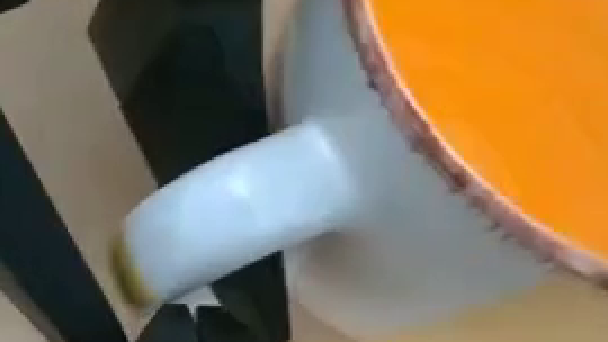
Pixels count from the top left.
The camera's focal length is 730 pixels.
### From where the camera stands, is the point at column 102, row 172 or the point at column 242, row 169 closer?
point at column 242, row 169

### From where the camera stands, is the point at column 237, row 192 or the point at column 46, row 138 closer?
point at column 237, row 192

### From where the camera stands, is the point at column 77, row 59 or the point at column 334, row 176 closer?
point at column 334, row 176

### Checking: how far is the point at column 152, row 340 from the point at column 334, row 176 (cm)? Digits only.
3.1

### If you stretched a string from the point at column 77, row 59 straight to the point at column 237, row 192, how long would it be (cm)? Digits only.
11.2

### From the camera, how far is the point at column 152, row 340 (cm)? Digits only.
8.9

